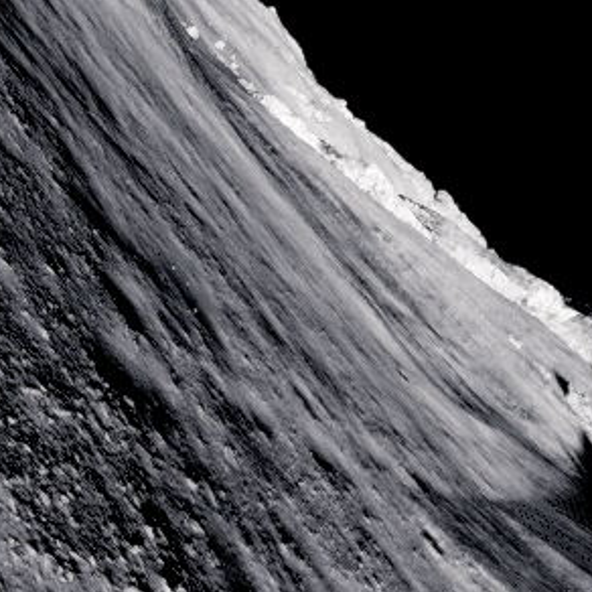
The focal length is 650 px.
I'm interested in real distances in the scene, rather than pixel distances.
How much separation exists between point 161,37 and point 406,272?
16.9 metres

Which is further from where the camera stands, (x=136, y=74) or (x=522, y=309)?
(x=522, y=309)

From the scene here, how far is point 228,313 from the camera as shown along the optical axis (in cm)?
842

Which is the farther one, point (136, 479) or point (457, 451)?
point (457, 451)

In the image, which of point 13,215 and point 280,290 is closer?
point 13,215

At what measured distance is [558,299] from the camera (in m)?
49.1

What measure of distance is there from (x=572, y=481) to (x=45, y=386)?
994 inches

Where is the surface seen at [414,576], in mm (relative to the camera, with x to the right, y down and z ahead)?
(1331, 3183, 8612)

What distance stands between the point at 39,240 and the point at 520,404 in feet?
92.6

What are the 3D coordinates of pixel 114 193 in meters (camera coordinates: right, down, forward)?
(-2.06, -1.18, 7.07)

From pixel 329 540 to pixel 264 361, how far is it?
7.74 ft

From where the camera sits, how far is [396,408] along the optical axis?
13862 mm

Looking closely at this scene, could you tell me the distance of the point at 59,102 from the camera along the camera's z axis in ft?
23.7

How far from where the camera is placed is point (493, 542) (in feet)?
42.0

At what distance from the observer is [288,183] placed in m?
23.7

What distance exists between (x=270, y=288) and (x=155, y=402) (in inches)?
267

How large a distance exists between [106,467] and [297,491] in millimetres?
3397

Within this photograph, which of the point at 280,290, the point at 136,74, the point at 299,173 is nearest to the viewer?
the point at 280,290

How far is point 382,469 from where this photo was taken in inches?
413

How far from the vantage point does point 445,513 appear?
38.2 feet

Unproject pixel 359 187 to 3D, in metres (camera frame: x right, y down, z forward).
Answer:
(3.61, -6.57, 37.85)

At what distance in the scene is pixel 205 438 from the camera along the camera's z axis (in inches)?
214

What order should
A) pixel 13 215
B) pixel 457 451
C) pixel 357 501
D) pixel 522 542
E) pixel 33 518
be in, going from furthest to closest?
pixel 457 451
pixel 522 542
pixel 357 501
pixel 13 215
pixel 33 518
